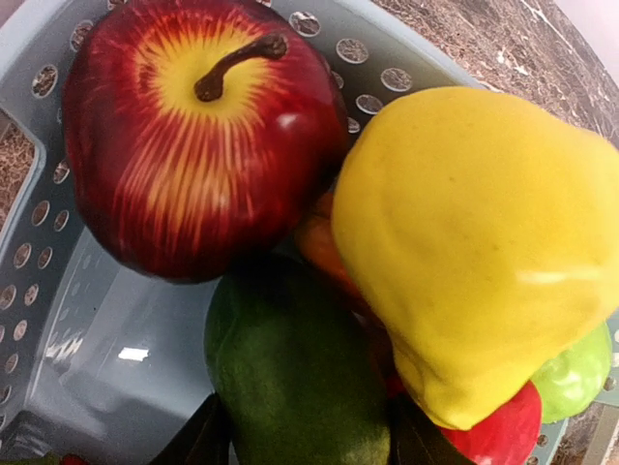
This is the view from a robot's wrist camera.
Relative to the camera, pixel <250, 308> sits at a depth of 8.5 cm.
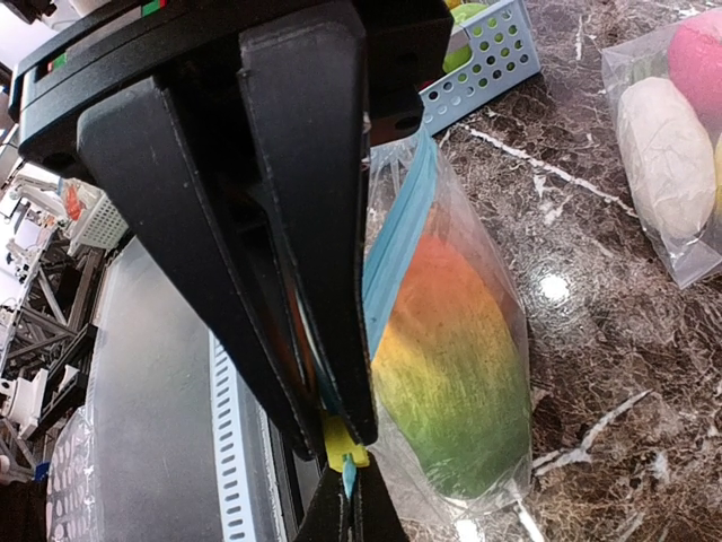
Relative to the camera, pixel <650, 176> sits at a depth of 14.0 cm.
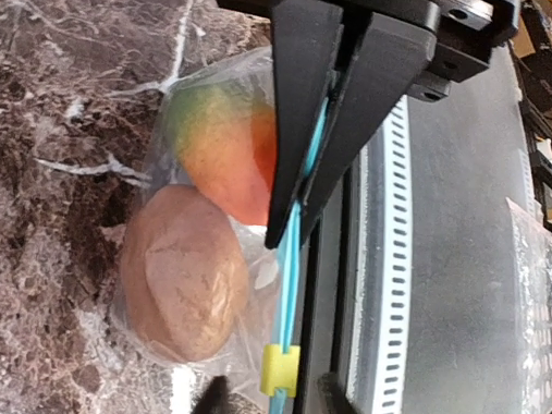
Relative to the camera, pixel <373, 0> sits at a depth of 8.6 cm.
